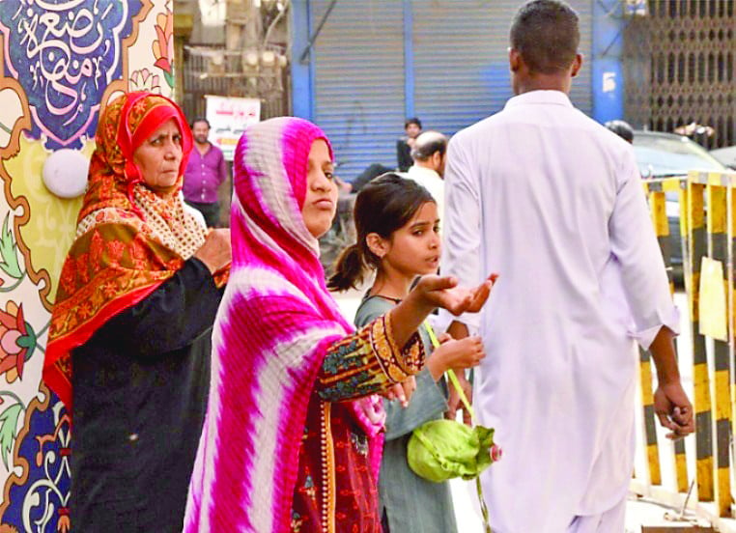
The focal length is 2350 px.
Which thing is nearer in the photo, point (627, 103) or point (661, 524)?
point (661, 524)

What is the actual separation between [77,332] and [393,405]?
99cm

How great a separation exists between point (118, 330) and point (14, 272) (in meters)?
0.41

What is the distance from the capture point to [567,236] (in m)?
6.54

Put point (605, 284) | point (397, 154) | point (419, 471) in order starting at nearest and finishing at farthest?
point (419, 471) → point (605, 284) → point (397, 154)

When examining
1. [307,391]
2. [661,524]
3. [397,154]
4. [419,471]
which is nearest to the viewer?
[307,391]

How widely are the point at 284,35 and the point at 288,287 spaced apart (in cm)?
2726

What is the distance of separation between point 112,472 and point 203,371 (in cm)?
47

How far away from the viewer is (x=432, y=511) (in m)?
5.91

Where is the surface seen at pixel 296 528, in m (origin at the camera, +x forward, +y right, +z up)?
(4.49, -0.14, -0.50)

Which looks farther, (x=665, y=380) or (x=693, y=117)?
(x=693, y=117)

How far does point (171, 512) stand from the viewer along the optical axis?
6.48 meters

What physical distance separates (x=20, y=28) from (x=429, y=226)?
123 cm

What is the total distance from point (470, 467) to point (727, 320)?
13.0ft

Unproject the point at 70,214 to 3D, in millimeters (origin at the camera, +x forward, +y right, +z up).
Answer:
(6558, -832, 144)

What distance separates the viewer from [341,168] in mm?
31854

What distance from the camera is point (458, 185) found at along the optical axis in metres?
6.63

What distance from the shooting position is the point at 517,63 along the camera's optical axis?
6749 mm

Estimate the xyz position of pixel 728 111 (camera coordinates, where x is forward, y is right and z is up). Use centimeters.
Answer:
(3081, 473, 203)

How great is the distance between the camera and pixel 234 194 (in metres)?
4.63

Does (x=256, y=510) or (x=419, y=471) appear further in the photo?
(x=419, y=471)

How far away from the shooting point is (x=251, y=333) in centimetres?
441

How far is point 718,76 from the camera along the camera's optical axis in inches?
1213
